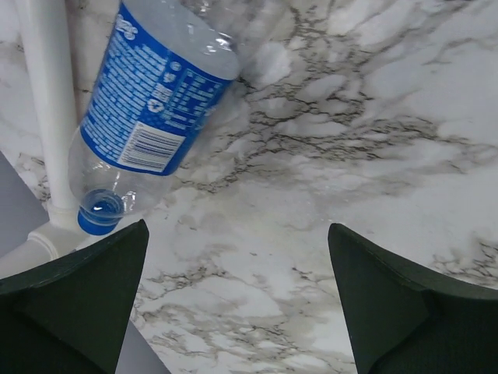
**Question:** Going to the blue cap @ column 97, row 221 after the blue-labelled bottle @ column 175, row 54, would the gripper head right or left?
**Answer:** left

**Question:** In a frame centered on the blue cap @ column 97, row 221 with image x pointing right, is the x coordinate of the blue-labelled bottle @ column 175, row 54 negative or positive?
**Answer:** positive

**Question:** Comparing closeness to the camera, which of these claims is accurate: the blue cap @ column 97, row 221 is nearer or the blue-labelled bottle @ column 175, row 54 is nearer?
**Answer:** the blue-labelled bottle is nearer

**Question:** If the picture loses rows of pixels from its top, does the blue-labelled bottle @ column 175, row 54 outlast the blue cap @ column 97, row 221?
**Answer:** no

